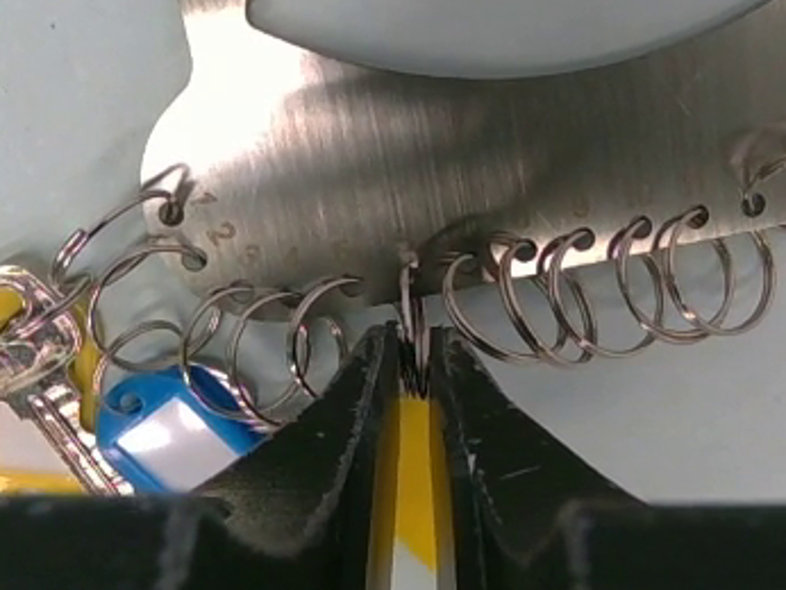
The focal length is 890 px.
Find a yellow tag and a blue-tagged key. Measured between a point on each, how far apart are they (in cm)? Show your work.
Yellow tag: at (12, 459), depth ≈ 15.9 cm
Blue-tagged key: at (164, 441), depth ≈ 15.8 cm
Difference across the image ≈ 2.8 cm
Depth difference = 15.9 − 15.8 = 0.1 cm
Distance = √(difference across the image² + depth difference²) = √(2.8² + 0.1²) = 2.8 cm
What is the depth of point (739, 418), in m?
0.167
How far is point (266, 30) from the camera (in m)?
0.141
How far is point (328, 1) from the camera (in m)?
0.140
